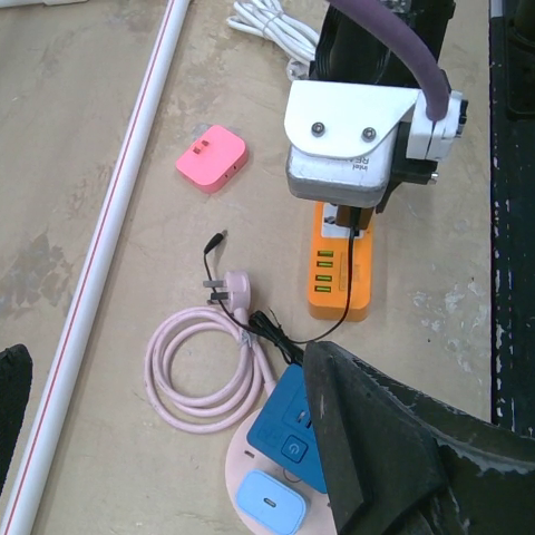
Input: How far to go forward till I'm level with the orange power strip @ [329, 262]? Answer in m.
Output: 0.186 m.
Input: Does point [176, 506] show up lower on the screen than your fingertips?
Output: Yes.
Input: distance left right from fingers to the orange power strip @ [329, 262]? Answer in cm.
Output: 11.4 cm right.
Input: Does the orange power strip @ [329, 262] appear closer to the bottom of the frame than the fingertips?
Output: No.
